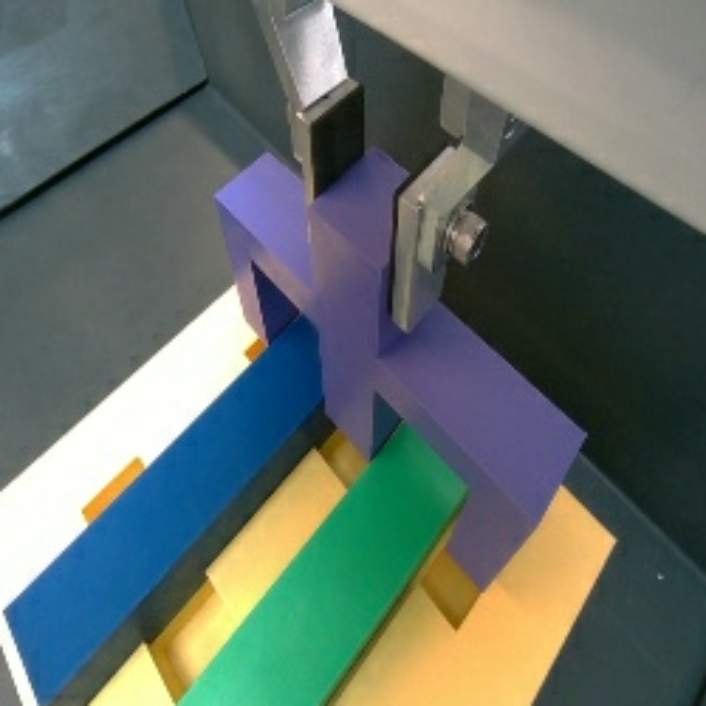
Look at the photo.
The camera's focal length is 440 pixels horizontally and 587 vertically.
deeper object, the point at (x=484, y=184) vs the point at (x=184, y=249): the point at (x=184, y=249)
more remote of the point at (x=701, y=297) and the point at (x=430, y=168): the point at (x=701, y=297)
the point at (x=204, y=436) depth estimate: 206 millimetres
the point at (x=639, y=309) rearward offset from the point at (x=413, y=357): 74 millimetres
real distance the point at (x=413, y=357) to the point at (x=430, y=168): 55 millimetres
